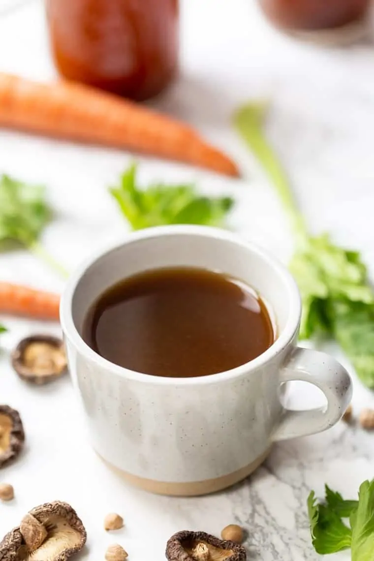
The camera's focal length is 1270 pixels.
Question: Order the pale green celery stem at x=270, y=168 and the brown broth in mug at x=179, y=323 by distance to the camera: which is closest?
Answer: the brown broth in mug

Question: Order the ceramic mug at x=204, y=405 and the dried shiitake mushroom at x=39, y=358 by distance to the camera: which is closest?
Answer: the ceramic mug

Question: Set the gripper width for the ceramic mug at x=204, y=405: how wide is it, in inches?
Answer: around 4 in

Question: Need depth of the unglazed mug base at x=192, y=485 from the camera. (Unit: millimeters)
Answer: around 492 mm

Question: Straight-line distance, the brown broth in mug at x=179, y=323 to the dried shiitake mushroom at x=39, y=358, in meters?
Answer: around 0.08 m

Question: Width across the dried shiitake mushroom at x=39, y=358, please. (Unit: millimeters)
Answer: around 24 mm

